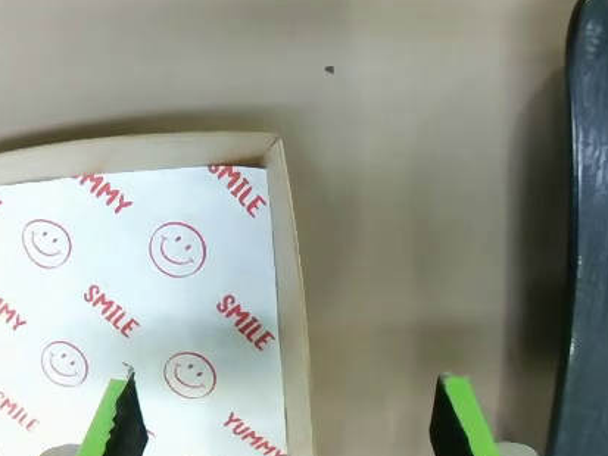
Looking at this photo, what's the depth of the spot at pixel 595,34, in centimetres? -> That's 13.3 centimetres.
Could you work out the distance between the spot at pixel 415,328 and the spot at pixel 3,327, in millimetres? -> Roughly 144 millimetres in a straight line.
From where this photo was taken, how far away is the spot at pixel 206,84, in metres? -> I'd say 0.152 metres.
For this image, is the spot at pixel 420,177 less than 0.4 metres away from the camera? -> yes
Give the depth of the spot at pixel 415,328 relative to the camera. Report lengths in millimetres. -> Maybe 169 millimetres.
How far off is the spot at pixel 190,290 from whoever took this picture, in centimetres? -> The spot at pixel 190,290 sits about 16.6 centimetres away.
